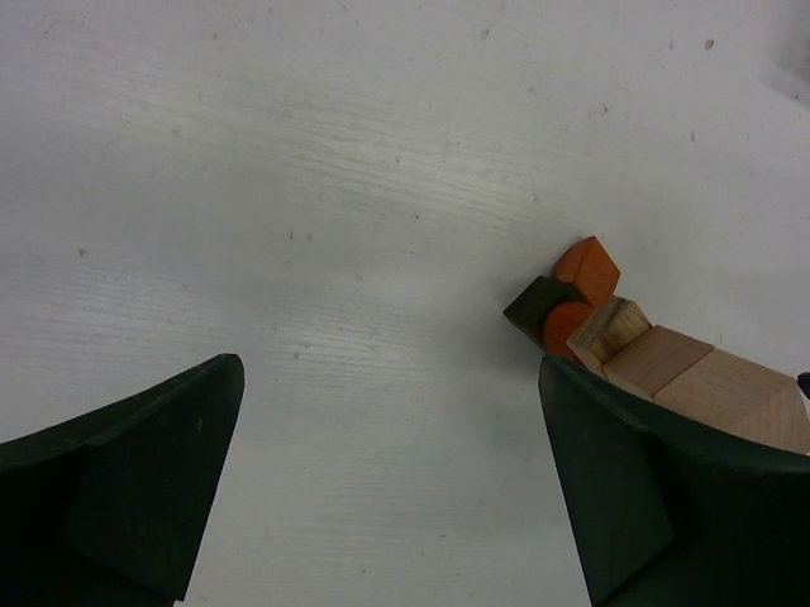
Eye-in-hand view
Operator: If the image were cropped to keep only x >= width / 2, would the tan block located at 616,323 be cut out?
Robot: No
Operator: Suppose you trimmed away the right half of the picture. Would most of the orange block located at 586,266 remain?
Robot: No
